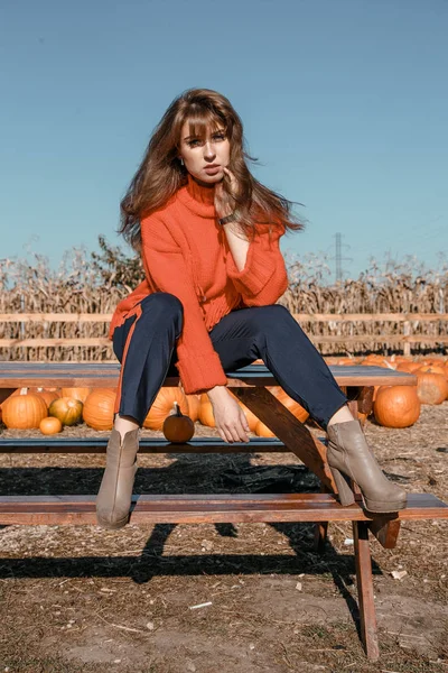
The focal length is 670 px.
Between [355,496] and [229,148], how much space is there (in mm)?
1396

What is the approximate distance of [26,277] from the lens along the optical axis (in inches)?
541

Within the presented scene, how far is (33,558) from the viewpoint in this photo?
3.05 metres

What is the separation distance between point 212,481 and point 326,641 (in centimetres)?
227

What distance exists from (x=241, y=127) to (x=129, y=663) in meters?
1.96

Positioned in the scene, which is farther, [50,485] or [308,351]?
[50,485]

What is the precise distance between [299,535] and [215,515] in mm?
1380

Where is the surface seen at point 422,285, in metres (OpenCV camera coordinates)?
(4.29, -1.10, 14.43)

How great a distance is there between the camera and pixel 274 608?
2.52 meters

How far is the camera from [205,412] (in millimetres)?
6422

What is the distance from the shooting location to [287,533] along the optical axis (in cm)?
341

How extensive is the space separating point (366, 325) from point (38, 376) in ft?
38.8

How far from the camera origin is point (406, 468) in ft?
15.6

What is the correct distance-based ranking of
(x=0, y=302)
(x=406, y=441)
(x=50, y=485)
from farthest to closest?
(x=0, y=302)
(x=406, y=441)
(x=50, y=485)

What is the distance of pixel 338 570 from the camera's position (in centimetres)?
291

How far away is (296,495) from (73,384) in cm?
90

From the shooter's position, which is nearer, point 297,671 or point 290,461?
point 297,671

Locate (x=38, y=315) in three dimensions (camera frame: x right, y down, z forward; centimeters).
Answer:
(-300, -34, 1080)

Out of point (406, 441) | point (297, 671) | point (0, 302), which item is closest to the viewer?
point (297, 671)

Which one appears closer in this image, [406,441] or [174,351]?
[174,351]

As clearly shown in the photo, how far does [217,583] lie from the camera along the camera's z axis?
2.76 m

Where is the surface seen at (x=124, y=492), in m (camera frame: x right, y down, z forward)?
(-0.32, 0.50, 2.15)

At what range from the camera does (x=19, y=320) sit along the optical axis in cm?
1088
